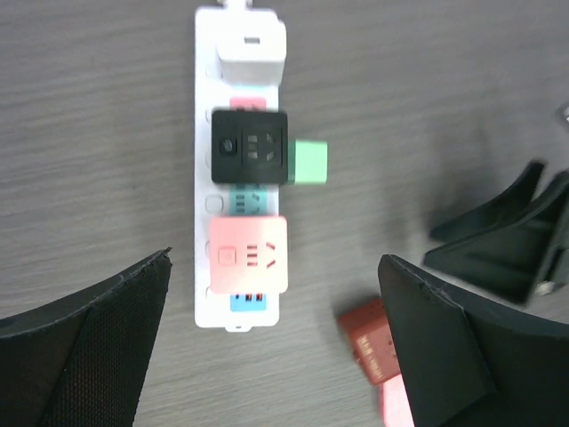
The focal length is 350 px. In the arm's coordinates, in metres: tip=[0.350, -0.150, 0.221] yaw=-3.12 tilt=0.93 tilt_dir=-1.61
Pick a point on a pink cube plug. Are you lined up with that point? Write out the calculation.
Pink cube plug: pixel (249, 253)
Where the gripper would land, going straight down: (267, 247)
Gap right in the image ≈ -0.014 m
Gap up in the image ≈ -0.005 m
Image right, in the arm's axes = (cos(yaw), sin(yaw)) = (cos(-3.12), sin(-3.12)) = (-1.000, -0.022)
Image up, in the arm's axes = (-sin(yaw), cos(yaw)) = (0.022, -1.000)
Move = gap right × image right + gap up × image up = -0.014 × (-1.000, -0.022) + (-0.005) × (0.022, -1.000) = (0.014, 0.005) m
Goal = tip + move = (0.350, -0.150) + (0.014, 0.005) = (0.364, -0.145) m
Length of the move = √(0.014² + 0.005²) = 0.015 m
Lined up (within 0.02 m)? 0.015 < 0.02, so yes
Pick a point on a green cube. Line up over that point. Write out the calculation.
Green cube: pixel (308, 163)
Where the gripper would land, going straight down: (267, 247)
Gap right in the image ≈ 0.042 m
Gap up in the image ≈ 0.077 m
Image right, in the arm's axes = (cos(yaw), sin(yaw)) = (cos(-3.12), sin(-3.12)) = (-1.000, -0.022)
Image up, in the arm's axes = (-sin(yaw), cos(yaw)) = (0.022, -1.000)
Move = gap right × image right + gap up × image up = 0.042 × (-1.000, -0.022) + 0.077 × (0.022, -1.000) = (-0.040, -0.078) m
Goal = tip + move = (0.350, -0.150) + (-0.040, -0.078) = (0.310, -0.228) m
Length of the move = √((-0.040)² + (-0.078)²) = 0.088 m
Lined up to begin with (within 0.02 m)? 0.088 ≥ 0.02, so no
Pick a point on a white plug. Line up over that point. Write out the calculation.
White plug: pixel (253, 54)
Where the gripper would land, going straight down: (267, 247)
Gap right in the image ≈ -0.011 m
Gap up in the image ≈ 0.150 m
Image right, in the arm's axes = (cos(yaw), sin(yaw)) = (cos(-3.12), sin(-3.12)) = (-1.000, -0.022)
Image up, in the arm's axes = (-sin(yaw), cos(yaw)) = (0.022, -1.000)
Move = gap right × image right + gap up × image up = -0.011 × (-1.000, -0.022) + 0.150 × (0.022, -1.000) = (0.014, -0.150) m
Goal = tip + move = (0.350, -0.150) + (0.014, -0.150) = (0.364, -0.300) m
Length of the move = √(0.014² + (-0.150)²) = 0.151 m
Lined up to begin with (within 0.02 m)? 0.151 ≥ 0.02, so no
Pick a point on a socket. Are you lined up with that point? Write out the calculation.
Socket: pixel (209, 307)
Where the gripper would land, going straight down: (267, 247)
Gap right in the image ≈ -0.051 m
Gap up in the image ≈ -0.057 m
Image right, in the arm's axes = (cos(yaw), sin(yaw)) = (cos(-3.12), sin(-3.12)) = (-1.000, -0.022)
Image up, in the arm's axes = (-sin(yaw), cos(yaw)) = (0.022, -1.000)
Move = gap right × image right + gap up × image up = -0.051 × (-1.000, -0.022) + (-0.057) × (0.022, -1.000) = (0.050, 0.058) m
Goal = tip + move = (0.350, -0.150) + (0.050, 0.058) = (0.400, -0.092) m
Length of the move = √(0.050² + 0.058²) = 0.077 m
Lined up (within 0.02 m)? 0.077 ≥ 0.02, so no
